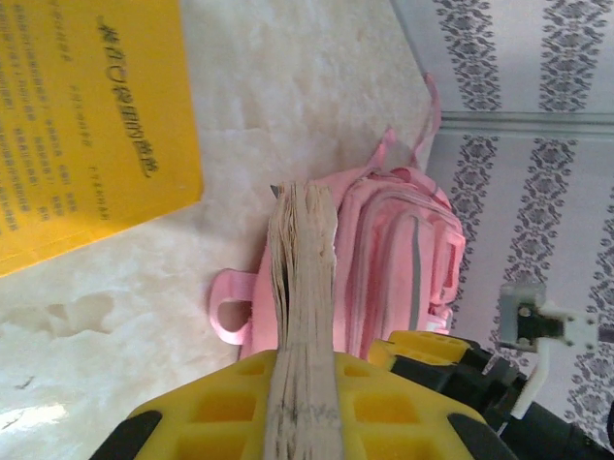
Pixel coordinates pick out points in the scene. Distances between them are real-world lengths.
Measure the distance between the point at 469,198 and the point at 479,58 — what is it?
27.6cm

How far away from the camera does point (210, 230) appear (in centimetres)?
30.5

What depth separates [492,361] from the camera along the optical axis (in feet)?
0.856

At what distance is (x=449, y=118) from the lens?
822 millimetres

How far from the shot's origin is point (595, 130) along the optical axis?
69.4cm

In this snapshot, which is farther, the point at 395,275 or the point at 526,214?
the point at 526,214

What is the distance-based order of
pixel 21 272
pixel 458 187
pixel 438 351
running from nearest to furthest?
1. pixel 21 272
2. pixel 438 351
3. pixel 458 187

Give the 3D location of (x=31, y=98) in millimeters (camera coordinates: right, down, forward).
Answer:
(-128, -61, 174)

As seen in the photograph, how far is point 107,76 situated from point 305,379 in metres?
0.201

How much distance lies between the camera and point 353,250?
1.113 feet

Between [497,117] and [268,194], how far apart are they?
2.043 ft

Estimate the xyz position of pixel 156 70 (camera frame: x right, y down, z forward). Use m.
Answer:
(-0.089, -0.095, 0.224)

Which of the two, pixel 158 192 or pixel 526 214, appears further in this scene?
pixel 526 214

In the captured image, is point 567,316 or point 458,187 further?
point 458,187

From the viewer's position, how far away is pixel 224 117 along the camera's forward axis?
29.5 cm

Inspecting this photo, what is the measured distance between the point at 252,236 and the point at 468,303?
1.831 feet

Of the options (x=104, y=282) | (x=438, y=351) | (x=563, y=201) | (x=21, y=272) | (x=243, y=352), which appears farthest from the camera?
(x=563, y=201)

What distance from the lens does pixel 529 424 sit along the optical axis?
0.766 feet

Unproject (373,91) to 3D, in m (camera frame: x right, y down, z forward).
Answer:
(0.088, -0.182, 0.502)

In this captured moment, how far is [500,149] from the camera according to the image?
0.781 metres

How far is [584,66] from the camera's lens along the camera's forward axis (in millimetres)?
580

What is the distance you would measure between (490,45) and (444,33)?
0.237 ft

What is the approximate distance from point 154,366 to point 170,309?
0.145 ft
